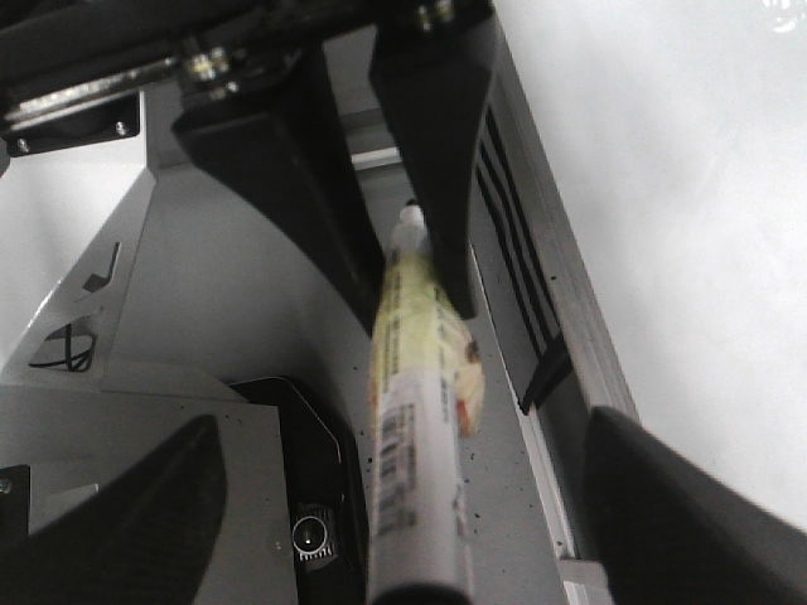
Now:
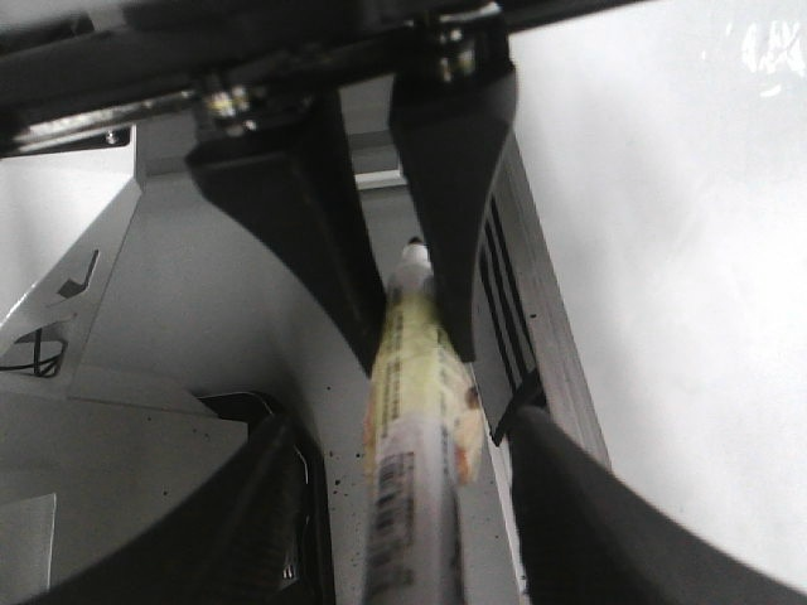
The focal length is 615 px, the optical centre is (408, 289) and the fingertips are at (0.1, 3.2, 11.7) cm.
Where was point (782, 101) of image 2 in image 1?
[797, 36]
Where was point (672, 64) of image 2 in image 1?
[682, 6]
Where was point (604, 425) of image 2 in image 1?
[631, 381]
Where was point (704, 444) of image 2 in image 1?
[734, 394]
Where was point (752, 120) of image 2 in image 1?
[768, 57]
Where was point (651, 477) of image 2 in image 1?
[682, 430]
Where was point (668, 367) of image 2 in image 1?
[693, 319]
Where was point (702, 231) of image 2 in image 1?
[722, 178]
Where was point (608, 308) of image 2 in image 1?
[629, 265]
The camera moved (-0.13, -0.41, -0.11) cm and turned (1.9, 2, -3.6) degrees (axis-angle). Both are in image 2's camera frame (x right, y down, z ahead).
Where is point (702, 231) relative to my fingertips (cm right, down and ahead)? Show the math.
Match in image 1: (722, 178)
Lens distortion: small, but the parallax is too slight for a reliable depth
Depth by eye ≈ 24.0 cm
Right of the camera = (x − centre x) × depth ÷ focal length = (702 − 408) × 24.0 ÷ 615 = 11.5 cm
Down from the camera = (y − centre y) × depth ÷ focal length = (231 − 289) × 24.0 ÷ 615 = -2.3 cm
From the fingertips = (right, down, depth) − fingertips = (11.5, -2.3, 24.0) − (0.1, 3.2, 11.7) = (11.4, -5.5, 12.3) cm
If I closed now, would that point be between the fingertips? no
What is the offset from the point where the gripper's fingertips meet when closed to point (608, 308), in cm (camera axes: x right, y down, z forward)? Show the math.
Match in image 1: (629, 265)
Lens distortion: small
Corrected for the turn = (629, 265) rotated by (-1.9, -2, 3.6) degrees = (605, 299)
Shift in y = 299 − 308 = -9 px, too small to triangulate
Depth by eye ≈ 26.6 cm
Right of the camera = (x − centre x) × depth ÷ focal length = (608 − 408) × 26.6 ÷ 615 = 8.7 cm
Down from the camera = (y − centre y) × depth ÷ focal length = (308 − 289) × 26.6 ÷ 615 = 0.8 cm
From the fingertips = (right, down, depth) − fingertips = (8.7, 0.8, 26.6) − (0.1, 3.2, 11.7) = (8.6, -2.4, 14.9) cm
If I closed now, would that point be between the fingertips? no
